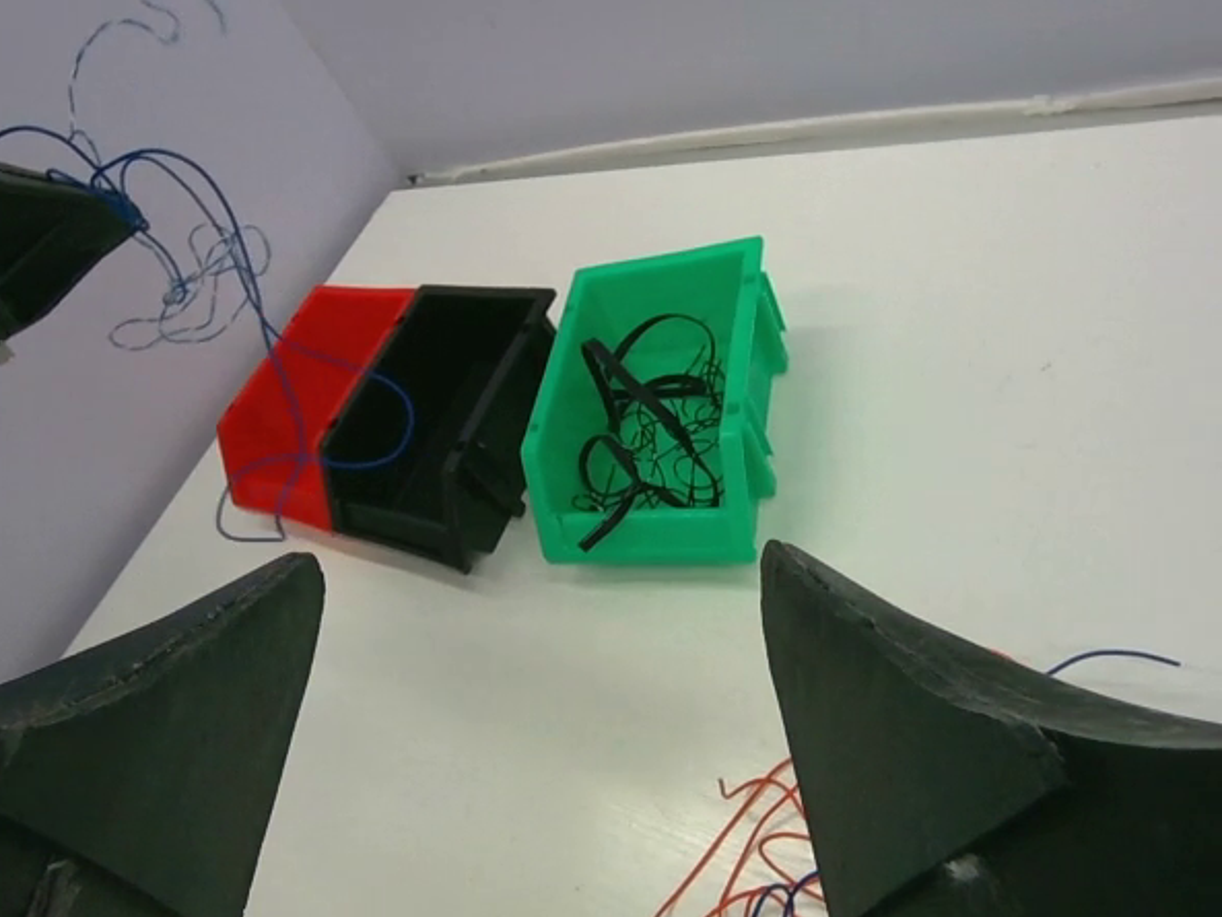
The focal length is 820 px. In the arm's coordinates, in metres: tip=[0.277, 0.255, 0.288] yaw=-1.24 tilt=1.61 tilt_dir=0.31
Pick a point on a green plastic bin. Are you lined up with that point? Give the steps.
Green plastic bin: pixel (716, 283)
Spot straight below the gripper: (849, 908)
Error right in the picture ≈ 0.013 m, after correcting for the viewing angle (in raw pixels, the point is left of the landing spot)
Error up in the picture ≈ 0.315 m
Picture right, in the arm's axes = (cos(yaw), sin(yaw)) = (cos(-1.24), sin(-1.24)) = (0.325, -0.946)
Picture up, in the arm's axes = (-sin(yaw), cos(yaw)) = (0.946, 0.325)
Move = error right × picture right + error up × picture up = 0.013 × (0.325, -0.946) + 0.315 × (0.946, 0.325) = (0.302, 0.090) m
Goal = tip + move = (0.277, 0.255) + (0.302, 0.090) = (0.579, 0.345) m
Length of the move = √(0.302² + 0.090²) = 0.315 m
Lined up (within 0.02 m)? 0.315 ≥ 0.02, so no
